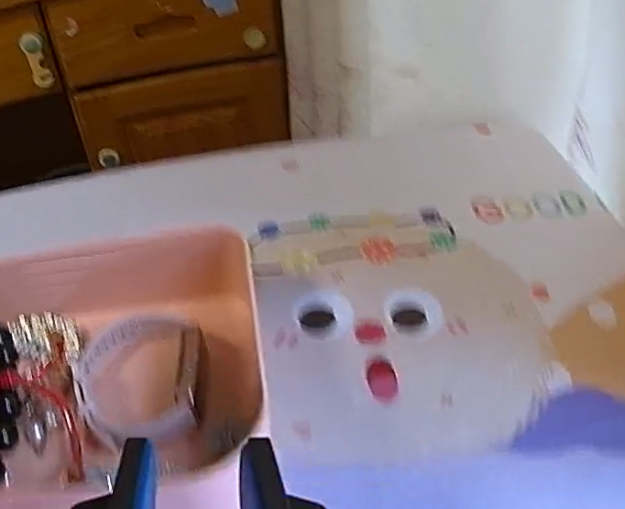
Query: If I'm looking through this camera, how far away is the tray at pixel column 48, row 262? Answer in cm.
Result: about 24.5 cm
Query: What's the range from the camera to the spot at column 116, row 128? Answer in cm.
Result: about 83.2 cm
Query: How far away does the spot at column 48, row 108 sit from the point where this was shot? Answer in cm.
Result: about 86.6 cm
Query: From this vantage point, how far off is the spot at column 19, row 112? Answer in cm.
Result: about 86.5 cm
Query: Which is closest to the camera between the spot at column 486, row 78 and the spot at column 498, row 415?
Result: the spot at column 498, row 415
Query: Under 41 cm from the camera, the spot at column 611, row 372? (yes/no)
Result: yes
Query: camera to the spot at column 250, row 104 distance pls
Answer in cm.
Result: about 86.0 cm
